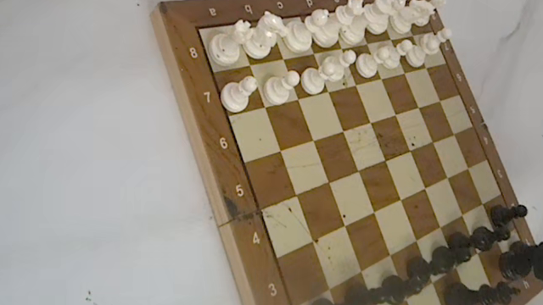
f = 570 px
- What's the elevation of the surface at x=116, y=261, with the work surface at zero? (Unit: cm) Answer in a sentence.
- Measured up from the work surface, the surface at x=116, y=261 is at 0.0 centimetres.
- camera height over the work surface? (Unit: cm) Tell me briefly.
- The lens's height over the work surface is 28.1 centimetres.
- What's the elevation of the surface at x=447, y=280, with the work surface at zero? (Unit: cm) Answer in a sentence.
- Relative to the work surface, the height of the surface at x=447, y=280 is 1.6 centimetres.
